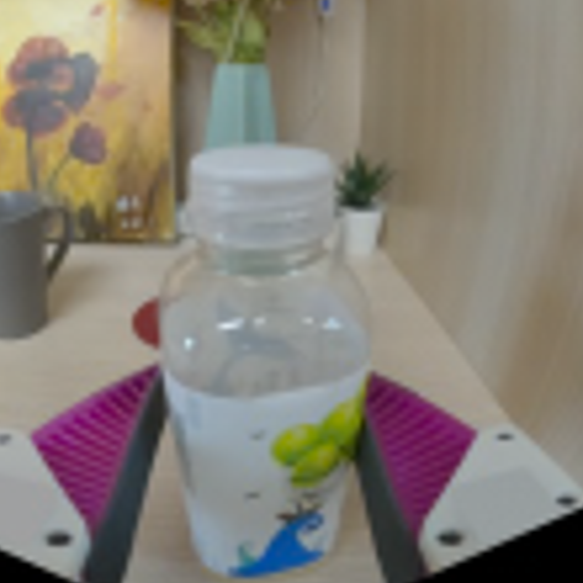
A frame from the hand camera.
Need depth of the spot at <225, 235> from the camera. 10.7 cm.
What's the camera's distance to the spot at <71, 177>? 47.3 cm.
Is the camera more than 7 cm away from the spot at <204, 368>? Yes.
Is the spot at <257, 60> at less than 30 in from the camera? Yes.
